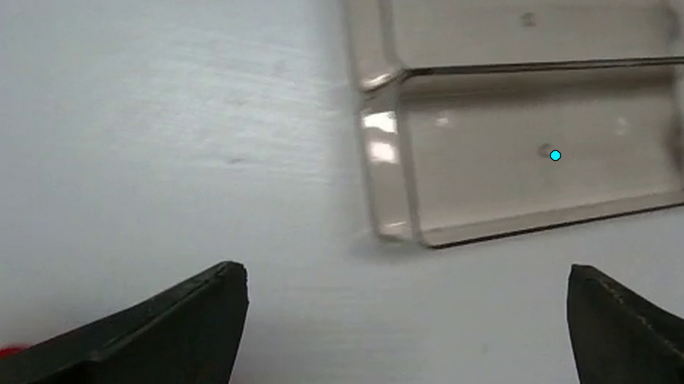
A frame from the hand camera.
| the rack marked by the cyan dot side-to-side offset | Right: 8.4 cm |
